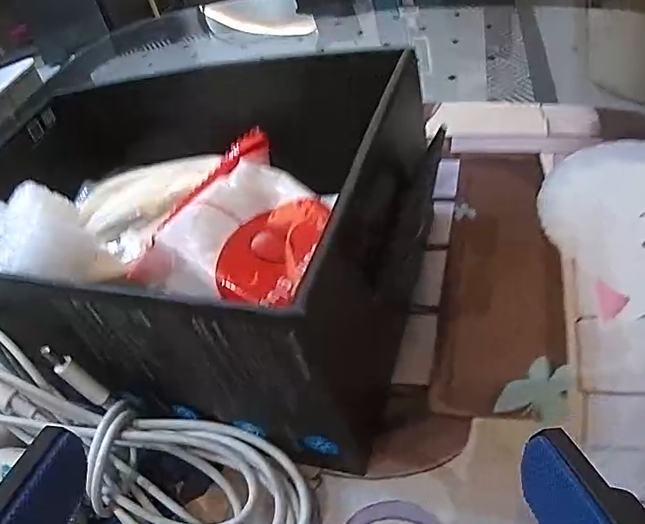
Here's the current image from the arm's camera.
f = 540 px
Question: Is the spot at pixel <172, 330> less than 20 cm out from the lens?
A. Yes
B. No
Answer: A. Yes

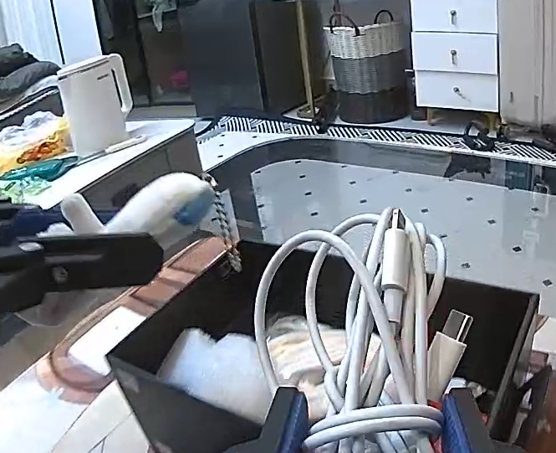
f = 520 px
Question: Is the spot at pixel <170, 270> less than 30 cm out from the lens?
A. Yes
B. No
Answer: B. No

